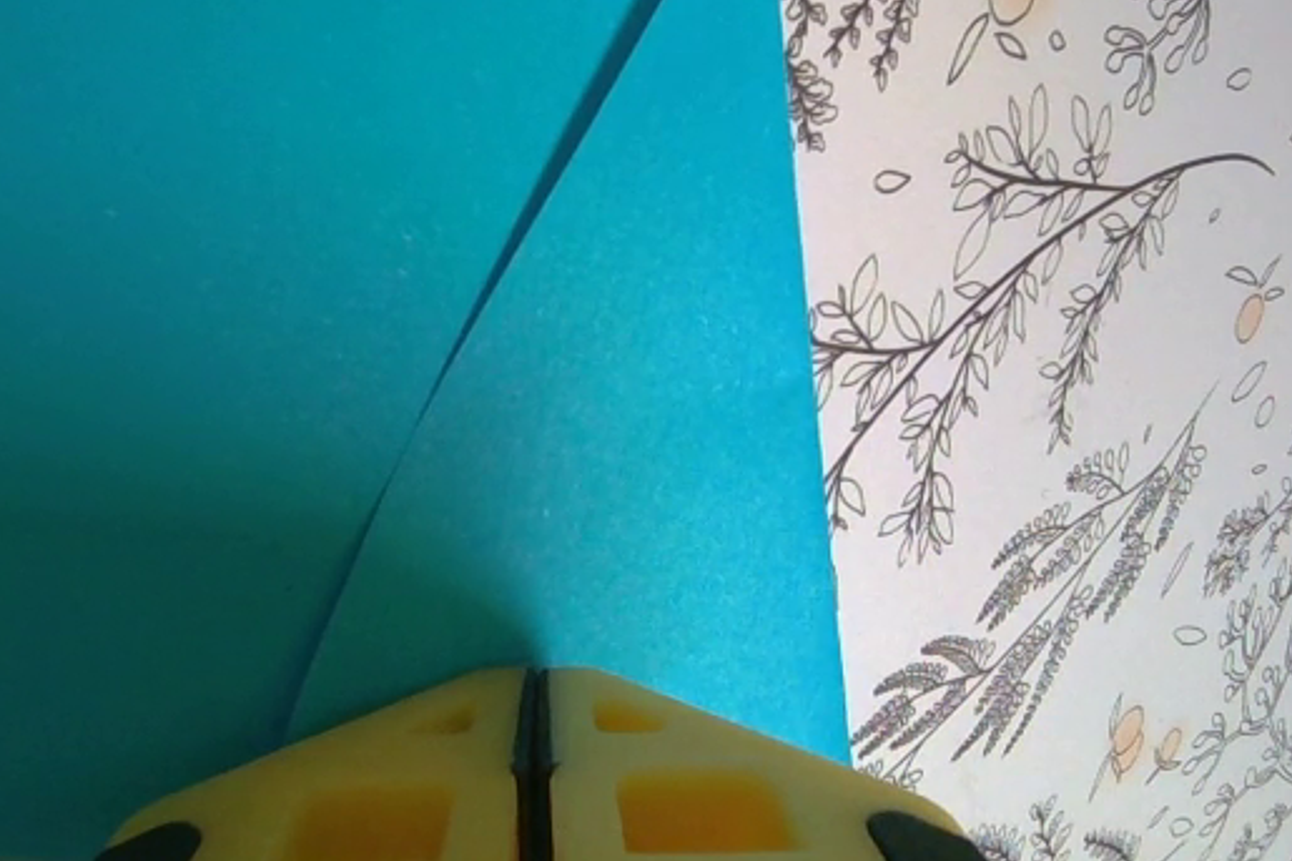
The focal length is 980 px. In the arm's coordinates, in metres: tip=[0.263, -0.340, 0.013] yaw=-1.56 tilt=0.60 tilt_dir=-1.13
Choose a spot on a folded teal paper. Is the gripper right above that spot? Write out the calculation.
Folded teal paper: pixel (199, 252)
Where the gripper would land: (529, 713)
Error right in the image ~ -0.028 m
Error up in the image ~ 0.046 m
Image right, in the arm's axes = (cos(yaw), sin(yaw)) = (cos(-1.56), sin(-1.56)) = (0.011, -1.000)
Image up, in the arm's axes = (-sin(yaw), cos(yaw)) = (1.000, 0.011)
Move = error right * image right + error up * image up = -0.028 * (0.011, -1.000) + 0.046 * (1.000, 0.011) = (0.046, 0.029) m
New position = tip + move = (0.263, -0.340) + (0.046, 0.029) = (0.309, -0.311) m
Length of the move = sqrt(0.046**2 + 0.029**2) = 0.054 m
Lined up (within 0.02 m)? 0.054 >= 0.02, so no
